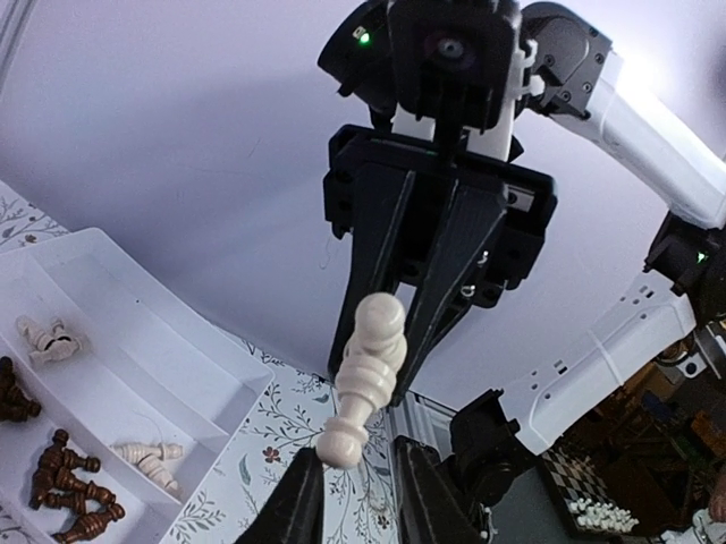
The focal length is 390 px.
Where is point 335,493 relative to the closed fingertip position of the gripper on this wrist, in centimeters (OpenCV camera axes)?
(-2.4, 16.5, 23.2)

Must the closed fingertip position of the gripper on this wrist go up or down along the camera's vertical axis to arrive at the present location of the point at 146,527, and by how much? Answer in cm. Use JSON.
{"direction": "down", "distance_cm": 12.4}

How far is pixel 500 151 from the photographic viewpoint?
151 millimetres

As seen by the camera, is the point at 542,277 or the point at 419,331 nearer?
the point at 419,331

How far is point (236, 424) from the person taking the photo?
32.6 centimetres

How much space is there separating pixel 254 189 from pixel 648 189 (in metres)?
0.554

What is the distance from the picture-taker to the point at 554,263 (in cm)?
49.9

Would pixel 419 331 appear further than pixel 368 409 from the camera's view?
Yes

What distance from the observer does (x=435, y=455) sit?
1.494 feet

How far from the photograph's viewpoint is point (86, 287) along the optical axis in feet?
1.080

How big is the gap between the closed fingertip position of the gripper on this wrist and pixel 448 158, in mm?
114

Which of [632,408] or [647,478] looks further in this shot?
[632,408]

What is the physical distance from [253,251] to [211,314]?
0.112 meters

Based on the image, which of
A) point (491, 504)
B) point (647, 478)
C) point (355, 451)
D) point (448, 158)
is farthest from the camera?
point (647, 478)

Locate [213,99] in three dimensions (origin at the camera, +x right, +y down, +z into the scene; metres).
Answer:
(-0.168, -0.193, 0.397)

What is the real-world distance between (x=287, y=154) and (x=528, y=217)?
33.4 cm

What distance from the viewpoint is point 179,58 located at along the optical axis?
1.230 feet

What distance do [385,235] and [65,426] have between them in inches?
10.28

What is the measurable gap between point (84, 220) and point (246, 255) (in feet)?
0.799

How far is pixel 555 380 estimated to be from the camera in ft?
0.979

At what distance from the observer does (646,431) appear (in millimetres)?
2432

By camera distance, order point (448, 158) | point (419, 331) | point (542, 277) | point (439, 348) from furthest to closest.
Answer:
point (439, 348) > point (542, 277) > point (448, 158) > point (419, 331)

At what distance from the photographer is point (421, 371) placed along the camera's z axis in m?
0.560

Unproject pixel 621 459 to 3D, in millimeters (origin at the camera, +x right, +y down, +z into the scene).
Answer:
(2126, 1574, 2381)

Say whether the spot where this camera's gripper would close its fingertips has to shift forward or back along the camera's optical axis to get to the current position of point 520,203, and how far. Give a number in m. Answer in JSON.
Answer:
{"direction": "forward", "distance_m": 0.055}

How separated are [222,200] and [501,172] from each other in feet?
1.218

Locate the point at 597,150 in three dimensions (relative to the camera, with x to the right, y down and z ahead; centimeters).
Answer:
(31.9, -15.6, 43.7)
